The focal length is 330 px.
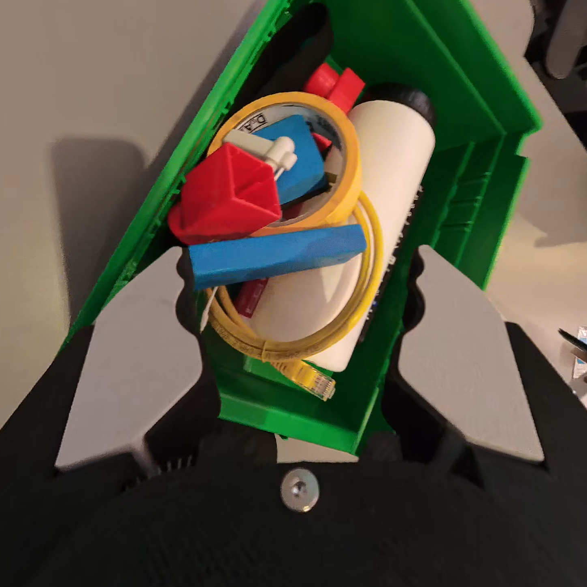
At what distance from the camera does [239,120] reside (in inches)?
7.72

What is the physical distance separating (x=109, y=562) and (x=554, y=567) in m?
0.058

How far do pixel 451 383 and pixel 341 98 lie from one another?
0.745 feet

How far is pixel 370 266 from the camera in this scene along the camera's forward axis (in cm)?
18.6

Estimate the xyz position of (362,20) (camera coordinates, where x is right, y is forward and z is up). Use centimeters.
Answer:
(4.9, 21.3, 19.7)

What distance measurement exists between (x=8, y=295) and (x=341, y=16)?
0.279m

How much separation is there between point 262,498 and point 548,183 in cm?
65.0

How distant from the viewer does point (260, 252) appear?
0.500 feet

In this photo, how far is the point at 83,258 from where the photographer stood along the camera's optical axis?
0.201 m

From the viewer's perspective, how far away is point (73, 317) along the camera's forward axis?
8.01 inches

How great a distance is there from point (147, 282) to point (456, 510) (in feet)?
0.310

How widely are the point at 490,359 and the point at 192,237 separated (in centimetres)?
14.2

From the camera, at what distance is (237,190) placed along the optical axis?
6.69 inches

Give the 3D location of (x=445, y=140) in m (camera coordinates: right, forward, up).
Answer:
(0.142, 0.288, 0.145)

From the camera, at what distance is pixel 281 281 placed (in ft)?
0.696

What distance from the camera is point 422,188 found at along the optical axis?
0.302m

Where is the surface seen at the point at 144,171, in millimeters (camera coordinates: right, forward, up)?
(-97, 207, 81)

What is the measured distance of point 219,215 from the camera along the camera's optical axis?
0.493 feet
